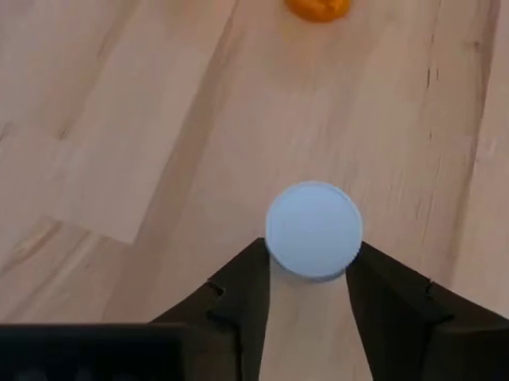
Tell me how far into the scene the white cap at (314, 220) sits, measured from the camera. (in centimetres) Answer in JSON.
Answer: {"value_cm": 9.0}
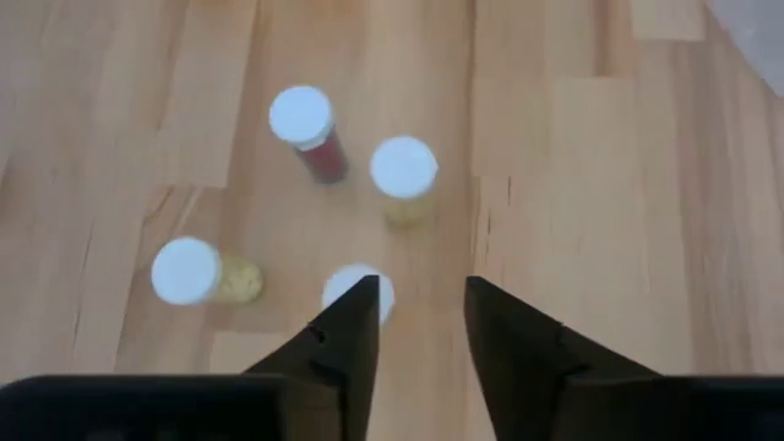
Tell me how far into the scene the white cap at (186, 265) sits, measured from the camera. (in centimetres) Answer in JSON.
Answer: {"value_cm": 15.7}
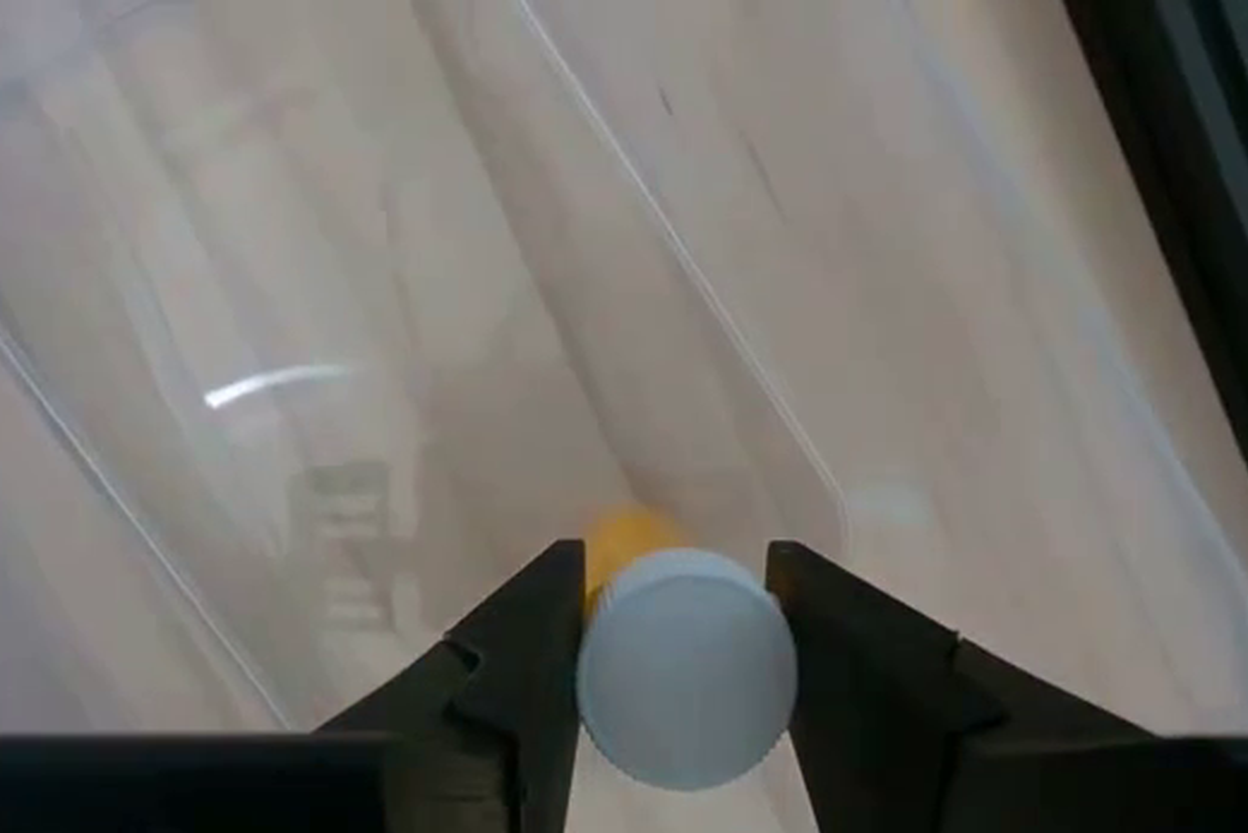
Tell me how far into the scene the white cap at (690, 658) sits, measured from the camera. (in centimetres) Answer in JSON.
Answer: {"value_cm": 8.6}
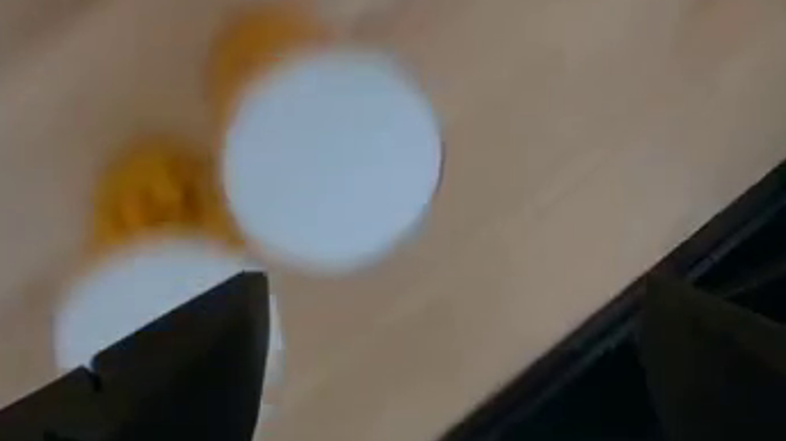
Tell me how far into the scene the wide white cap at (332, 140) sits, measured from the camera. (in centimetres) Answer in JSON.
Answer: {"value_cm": 13.5}
